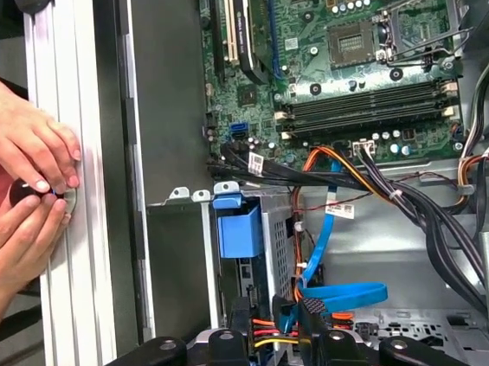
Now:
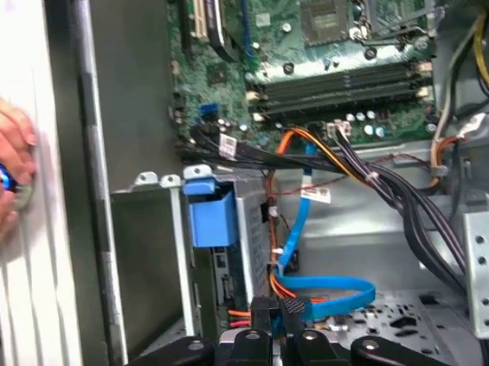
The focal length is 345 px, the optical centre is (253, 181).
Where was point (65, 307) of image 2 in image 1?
[101, 311]
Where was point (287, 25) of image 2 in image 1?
[314, 48]
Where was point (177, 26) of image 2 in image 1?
[211, 51]
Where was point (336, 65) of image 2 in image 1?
[361, 85]
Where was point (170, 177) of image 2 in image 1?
[201, 192]
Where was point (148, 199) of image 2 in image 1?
[180, 212]
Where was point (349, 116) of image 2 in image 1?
[374, 135]
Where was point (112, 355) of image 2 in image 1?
hidden
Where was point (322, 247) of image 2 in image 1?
[347, 264]
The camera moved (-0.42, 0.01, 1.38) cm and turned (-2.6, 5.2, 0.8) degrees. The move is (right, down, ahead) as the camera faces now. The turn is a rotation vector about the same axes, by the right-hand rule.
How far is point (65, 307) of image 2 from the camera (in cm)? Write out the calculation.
In image 1: (101, 311)
Lens distortion: small
Corrected for the turn = (101, 311) rotated by (2.6, -5.2, -0.8) degrees = (67, 301)
Parallax in y = 301 − 307 = -6 px, too small to triangulate
Depth ≈ 42.1 cm
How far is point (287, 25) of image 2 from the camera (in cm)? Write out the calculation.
In image 1: (314, 48)
Lens distortion: small
Corrected for the turn = (314, 48) rotated by (2.6, -5.2, -0.8) degrees = (281, 31)
Parallax in x = 281 − 287 = -6 px, too small to triangulate
Depth ≈ 32.3 cm
